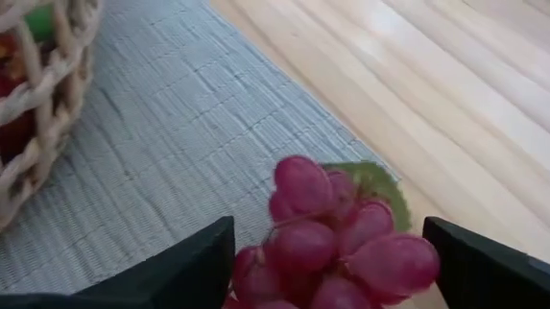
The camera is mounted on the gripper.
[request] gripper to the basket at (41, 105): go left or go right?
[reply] left
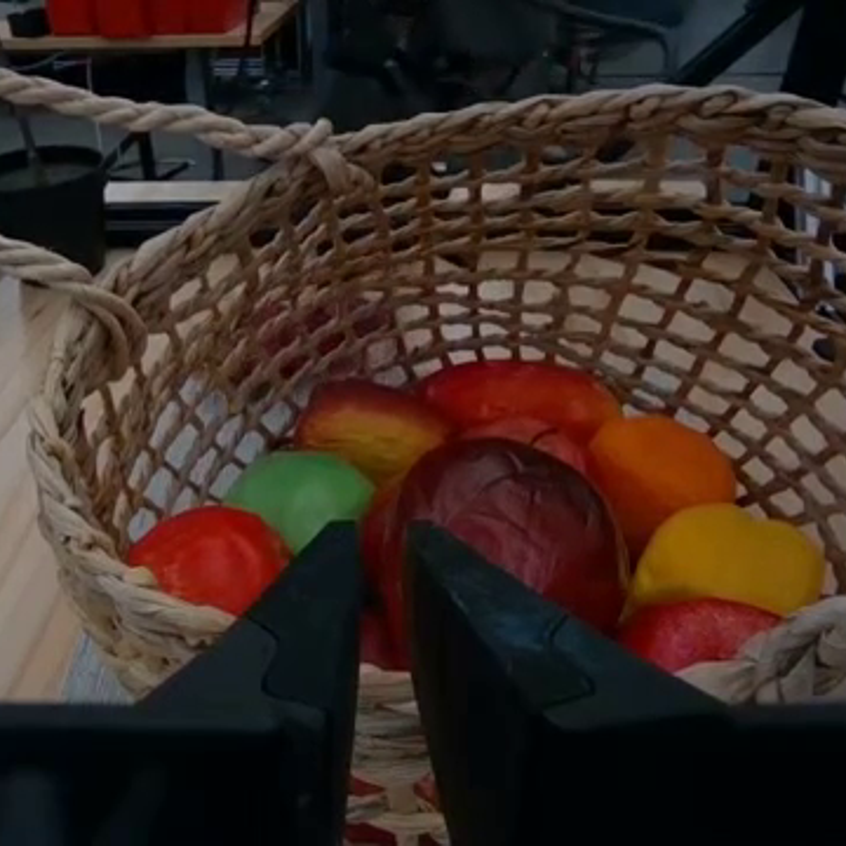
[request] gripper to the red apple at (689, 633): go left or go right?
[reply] right
